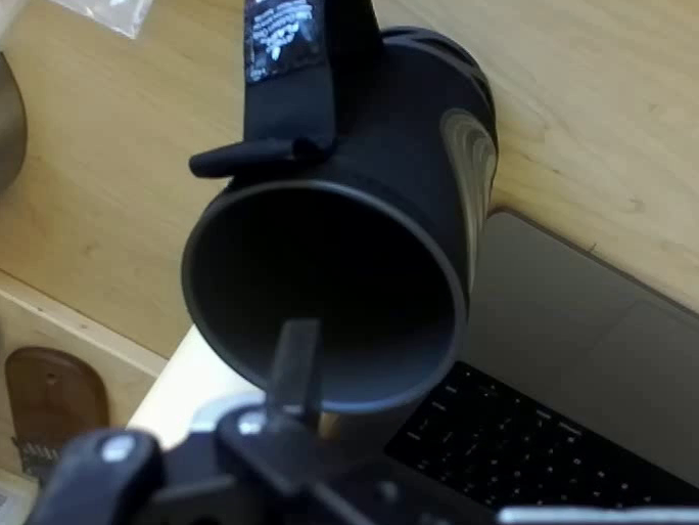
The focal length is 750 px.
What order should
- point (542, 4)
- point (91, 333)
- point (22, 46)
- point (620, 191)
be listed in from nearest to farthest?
point (542, 4) < point (620, 191) < point (22, 46) < point (91, 333)

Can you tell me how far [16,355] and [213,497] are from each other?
1.673 ft

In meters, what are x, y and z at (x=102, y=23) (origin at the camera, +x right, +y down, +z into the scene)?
(-0.125, -0.122, 0.388)

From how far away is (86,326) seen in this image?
557 millimetres

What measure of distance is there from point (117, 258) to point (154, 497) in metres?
0.437

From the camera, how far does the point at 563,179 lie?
0.405m

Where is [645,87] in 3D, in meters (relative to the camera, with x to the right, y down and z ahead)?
(0.147, -0.087, 0.367)

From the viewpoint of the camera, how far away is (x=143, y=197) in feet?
1.595

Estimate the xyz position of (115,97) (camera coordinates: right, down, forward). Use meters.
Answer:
(-0.138, -0.098, 0.451)

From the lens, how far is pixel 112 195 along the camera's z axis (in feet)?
1.618

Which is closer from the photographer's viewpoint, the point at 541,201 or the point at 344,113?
the point at 344,113

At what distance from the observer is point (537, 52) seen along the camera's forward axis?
371mm

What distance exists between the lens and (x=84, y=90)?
0.454 meters

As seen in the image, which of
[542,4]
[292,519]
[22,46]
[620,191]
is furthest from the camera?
[22,46]

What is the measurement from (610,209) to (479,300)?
96 mm

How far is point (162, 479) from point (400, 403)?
18.2 centimetres

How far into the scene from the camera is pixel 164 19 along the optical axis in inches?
16.35

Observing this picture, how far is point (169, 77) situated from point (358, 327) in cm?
20.8

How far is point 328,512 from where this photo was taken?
3.51 inches

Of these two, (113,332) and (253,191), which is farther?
(113,332)

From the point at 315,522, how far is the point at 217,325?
204 mm

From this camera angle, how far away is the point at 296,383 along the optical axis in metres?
0.130

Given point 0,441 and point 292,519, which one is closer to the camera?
point 292,519
